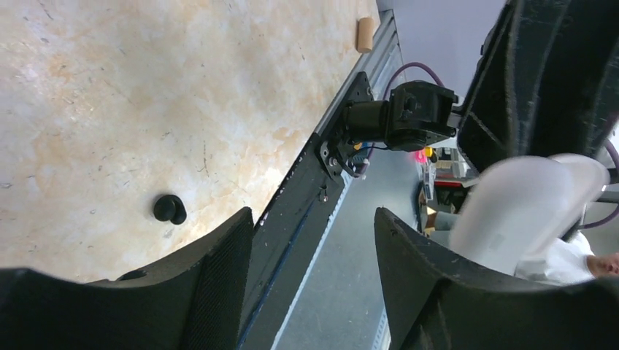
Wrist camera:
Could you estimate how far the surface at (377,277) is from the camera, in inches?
25.8 inches
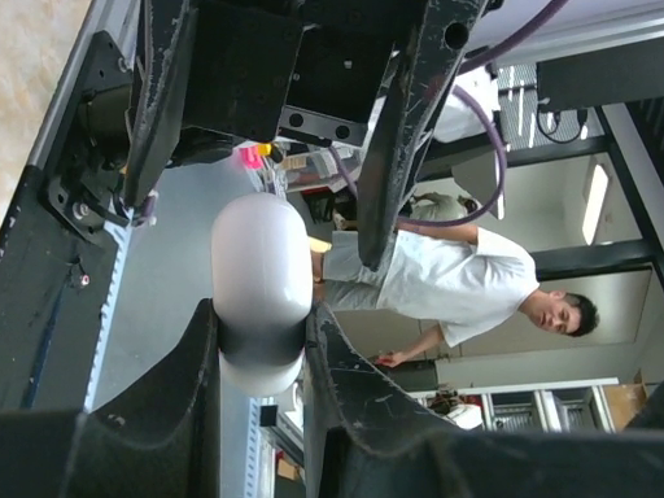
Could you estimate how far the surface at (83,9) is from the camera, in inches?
18.5 inches
